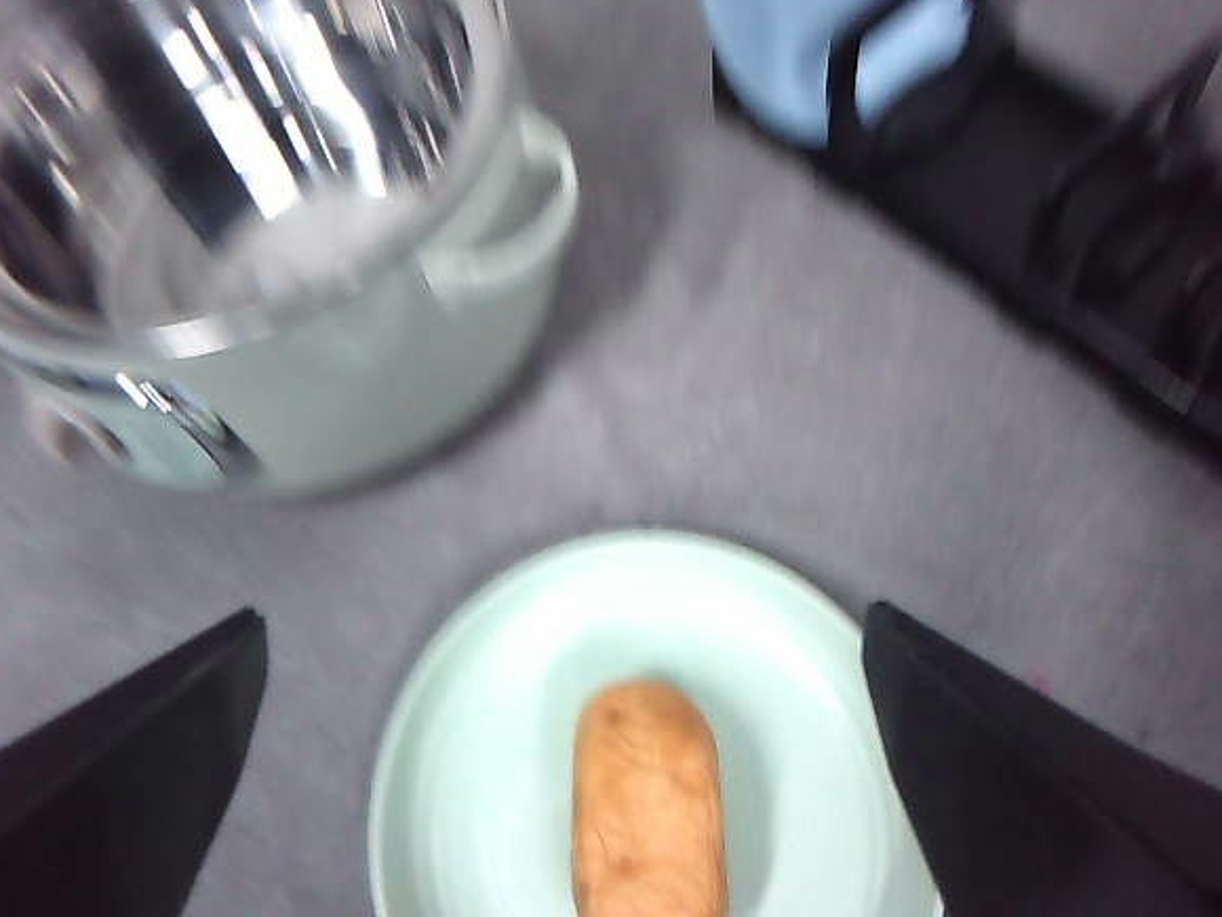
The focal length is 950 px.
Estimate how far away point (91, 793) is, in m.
0.085
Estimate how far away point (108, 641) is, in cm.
41.8
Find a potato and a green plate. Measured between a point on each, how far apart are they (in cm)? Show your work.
Potato: pixel (647, 852), depth: about 29.8 cm
Green plate: pixel (700, 612), depth: about 37.5 cm
Gap across the image: about 6.4 cm
Depth gap = 37.5 - 29.8 = 7.7 cm
Distance = sqrt(gap across the image^2 + depth gap^2) = sqrt(6.4^2 + 7.7^2) = 10.0 cm
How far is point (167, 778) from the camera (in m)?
0.098
